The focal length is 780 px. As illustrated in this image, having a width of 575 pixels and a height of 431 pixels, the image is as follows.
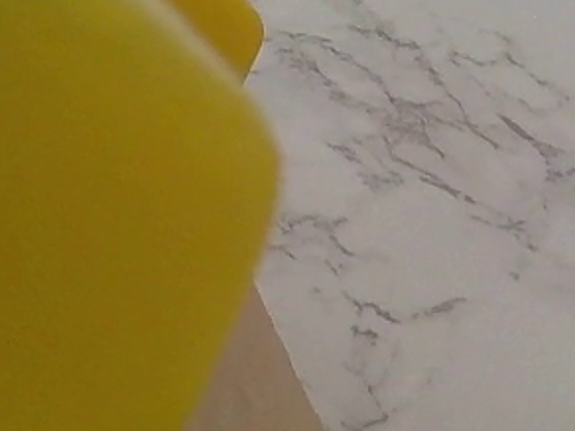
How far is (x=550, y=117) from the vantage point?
221 millimetres

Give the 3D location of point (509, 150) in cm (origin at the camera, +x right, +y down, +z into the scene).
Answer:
(6.3, -1.9, 21.7)

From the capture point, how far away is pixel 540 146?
0.709ft

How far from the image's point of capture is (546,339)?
0.612 ft

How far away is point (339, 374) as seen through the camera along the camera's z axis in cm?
19.1

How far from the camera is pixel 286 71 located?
0.803 ft

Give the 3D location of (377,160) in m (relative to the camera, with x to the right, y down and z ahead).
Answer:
(0.026, -0.016, 0.222)

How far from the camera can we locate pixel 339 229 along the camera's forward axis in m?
0.21

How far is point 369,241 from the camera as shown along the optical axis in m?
0.21

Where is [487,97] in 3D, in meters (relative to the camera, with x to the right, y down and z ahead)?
(0.060, -0.035, 0.228)

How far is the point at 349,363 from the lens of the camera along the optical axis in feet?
0.63

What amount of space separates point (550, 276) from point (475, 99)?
61 mm

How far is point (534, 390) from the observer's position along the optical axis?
18.0 centimetres
